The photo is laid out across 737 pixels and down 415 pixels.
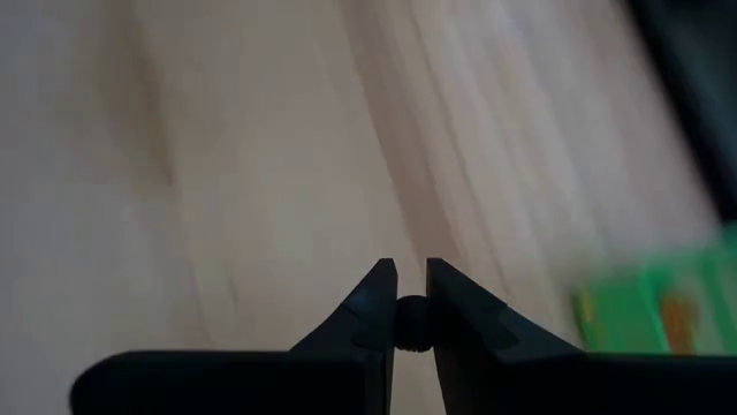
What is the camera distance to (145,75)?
186 mm

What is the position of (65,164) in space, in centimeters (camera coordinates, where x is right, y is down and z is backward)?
(-13.6, -2.0, -16.4)

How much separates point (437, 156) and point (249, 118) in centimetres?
11.2

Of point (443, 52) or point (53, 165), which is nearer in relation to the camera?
point (53, 165)

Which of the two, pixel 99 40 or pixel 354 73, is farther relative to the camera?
pixel 354 73

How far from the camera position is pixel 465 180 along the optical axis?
23.5 centimetres

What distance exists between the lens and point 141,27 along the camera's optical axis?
192mm

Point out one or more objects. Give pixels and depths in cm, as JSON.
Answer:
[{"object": "small black decoration", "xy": [411, 329], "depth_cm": 8.8}]

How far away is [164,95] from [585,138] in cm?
28.4

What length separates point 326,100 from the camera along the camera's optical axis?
0.711 ft

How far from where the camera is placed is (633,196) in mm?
284

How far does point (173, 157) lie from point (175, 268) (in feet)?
0.176

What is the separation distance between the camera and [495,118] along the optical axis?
0.258 meters

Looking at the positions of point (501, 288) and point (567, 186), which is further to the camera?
point (567, 186)

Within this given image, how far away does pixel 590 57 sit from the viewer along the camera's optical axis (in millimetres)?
312

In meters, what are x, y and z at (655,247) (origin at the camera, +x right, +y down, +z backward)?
(0.213, 0.029, -0.278)

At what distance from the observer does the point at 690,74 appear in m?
0.318

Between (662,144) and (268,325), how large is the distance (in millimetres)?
343
